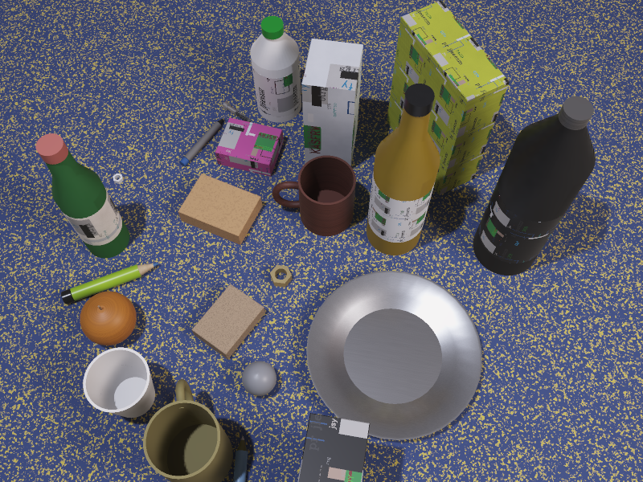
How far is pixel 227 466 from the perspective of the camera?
0.805 metres

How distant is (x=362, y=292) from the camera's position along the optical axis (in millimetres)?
910

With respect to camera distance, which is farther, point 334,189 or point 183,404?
point 334,189

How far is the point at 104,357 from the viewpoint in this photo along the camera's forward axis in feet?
2.655

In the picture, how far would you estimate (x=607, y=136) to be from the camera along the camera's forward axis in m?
1.040

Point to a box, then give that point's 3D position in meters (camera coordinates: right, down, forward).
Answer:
(228, 321), at (-0.120, 0.104, 0.884)

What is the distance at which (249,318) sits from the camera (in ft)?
2.905

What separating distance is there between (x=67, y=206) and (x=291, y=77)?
14.07 inches

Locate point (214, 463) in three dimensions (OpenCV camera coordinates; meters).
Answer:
(-0.115, 0.237, 0.732)

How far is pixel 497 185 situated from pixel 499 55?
0.378m

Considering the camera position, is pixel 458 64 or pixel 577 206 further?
pixel 577 206

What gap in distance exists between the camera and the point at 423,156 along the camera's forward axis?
0.763 metres

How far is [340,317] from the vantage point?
89.8 cm

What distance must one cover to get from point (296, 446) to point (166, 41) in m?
0.687

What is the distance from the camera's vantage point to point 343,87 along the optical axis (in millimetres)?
853

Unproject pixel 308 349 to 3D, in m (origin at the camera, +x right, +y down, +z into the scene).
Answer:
(-0.017, 0.137, 0.868)

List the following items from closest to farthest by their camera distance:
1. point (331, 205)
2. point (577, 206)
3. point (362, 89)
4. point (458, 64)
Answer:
point (458, 64) → point (331, 205) → point (577, 206) → point (362, 89)

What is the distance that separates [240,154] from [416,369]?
1.283ft
